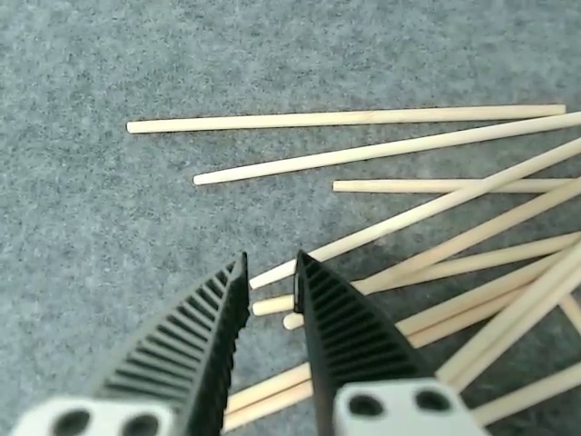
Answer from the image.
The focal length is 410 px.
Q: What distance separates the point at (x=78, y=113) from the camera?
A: 19.6 centimeters
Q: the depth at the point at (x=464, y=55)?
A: 17.3 centimeters
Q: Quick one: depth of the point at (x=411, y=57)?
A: 17.6 centimeters
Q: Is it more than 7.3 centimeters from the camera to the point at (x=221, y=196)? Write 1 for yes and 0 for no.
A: 1
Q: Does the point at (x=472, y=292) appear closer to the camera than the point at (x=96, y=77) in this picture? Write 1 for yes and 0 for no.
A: 1
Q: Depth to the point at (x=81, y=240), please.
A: 17.8 centimeters
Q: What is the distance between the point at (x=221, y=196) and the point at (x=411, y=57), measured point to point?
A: 10.0 centimeters
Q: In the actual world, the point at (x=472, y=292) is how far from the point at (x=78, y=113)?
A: 18.5 centimeters
